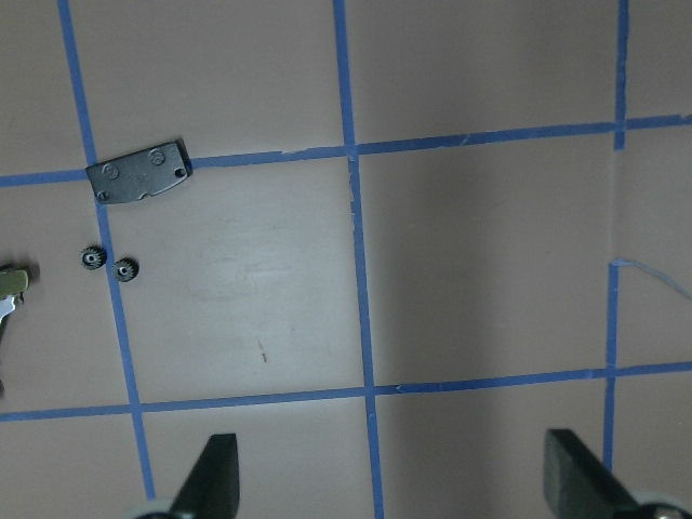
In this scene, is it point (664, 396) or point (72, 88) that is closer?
point (72, 88)

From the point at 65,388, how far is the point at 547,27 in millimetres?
577

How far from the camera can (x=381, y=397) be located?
1.675 ft

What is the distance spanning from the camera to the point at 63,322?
499mm

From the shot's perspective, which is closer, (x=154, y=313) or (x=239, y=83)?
(x=239, y=83)

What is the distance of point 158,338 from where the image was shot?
501 mm

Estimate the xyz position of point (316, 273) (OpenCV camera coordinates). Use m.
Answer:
(-0.031, 0.011, 0.484)

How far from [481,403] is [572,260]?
0.554 feet

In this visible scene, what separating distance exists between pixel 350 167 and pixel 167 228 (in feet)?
0.604

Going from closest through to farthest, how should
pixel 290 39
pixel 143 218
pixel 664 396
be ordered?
pixel 290 39 → pixel 143 218 → pixel 664 396

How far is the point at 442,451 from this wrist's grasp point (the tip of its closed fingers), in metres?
0.398

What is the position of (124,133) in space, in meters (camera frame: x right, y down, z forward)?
(-0.205, -0.117, 0.459)

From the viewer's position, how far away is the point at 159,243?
18.92 inches

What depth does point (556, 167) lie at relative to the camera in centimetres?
46.0

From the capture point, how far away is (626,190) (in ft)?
1.520

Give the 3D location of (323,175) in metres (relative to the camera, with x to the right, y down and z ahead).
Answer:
(-0.023, -0.080, 0.464)

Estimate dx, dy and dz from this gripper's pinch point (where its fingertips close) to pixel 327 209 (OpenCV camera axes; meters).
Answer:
(-0.033, -0.107, 0.311)

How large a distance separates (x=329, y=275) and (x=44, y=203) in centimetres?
27.7

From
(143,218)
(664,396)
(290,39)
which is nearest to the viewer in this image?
(290,39)

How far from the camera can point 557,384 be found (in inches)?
19.88

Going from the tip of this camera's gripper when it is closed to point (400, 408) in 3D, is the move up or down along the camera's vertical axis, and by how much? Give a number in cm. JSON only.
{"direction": "down", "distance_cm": 9.2}

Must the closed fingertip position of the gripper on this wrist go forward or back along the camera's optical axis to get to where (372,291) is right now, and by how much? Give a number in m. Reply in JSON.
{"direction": "forward", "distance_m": 0.327}

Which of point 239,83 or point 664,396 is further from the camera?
point 664,396

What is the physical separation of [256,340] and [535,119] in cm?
33.5

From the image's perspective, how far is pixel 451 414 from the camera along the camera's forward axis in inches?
20.21

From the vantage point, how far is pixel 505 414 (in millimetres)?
512

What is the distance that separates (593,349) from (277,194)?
1.130ft
